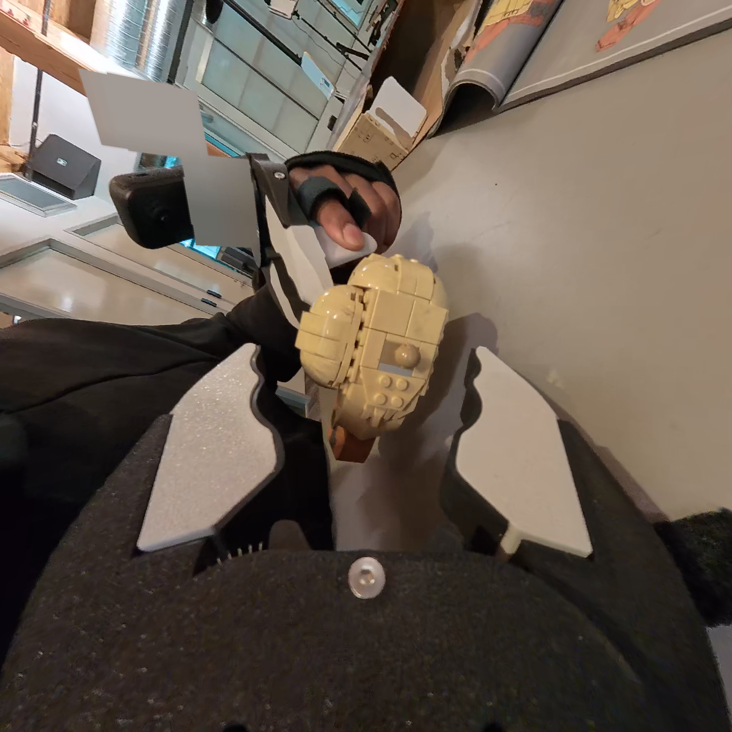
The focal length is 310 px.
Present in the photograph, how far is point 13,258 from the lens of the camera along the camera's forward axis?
2317mm

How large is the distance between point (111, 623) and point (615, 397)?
0.478 ft

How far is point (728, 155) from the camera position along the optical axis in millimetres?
108

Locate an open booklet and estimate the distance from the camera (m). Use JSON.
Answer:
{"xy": [515, 59], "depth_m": 0.225}

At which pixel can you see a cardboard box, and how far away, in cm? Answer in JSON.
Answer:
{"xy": [380, 130], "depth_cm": 38.5}

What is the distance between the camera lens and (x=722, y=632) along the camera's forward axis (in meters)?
0.074

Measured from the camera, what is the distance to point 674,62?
138mm

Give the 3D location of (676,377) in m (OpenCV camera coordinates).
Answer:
(0.099, 0.004, 0.098)

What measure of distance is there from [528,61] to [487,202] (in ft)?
0.393

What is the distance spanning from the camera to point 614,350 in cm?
11.6

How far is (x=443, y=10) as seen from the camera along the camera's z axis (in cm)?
46.1

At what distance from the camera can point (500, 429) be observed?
84 mm

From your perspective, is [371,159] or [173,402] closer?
[173,402]

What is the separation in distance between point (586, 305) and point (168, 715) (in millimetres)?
165

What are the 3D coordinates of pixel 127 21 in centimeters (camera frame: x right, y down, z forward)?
(-246.6, -355.6, 317.1)

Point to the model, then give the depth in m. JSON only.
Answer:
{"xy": [380, 336], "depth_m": 0.127}

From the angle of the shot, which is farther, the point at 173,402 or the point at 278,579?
the point at 173,402

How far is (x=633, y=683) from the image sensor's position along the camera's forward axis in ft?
0.132

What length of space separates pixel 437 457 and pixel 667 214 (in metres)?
0.143
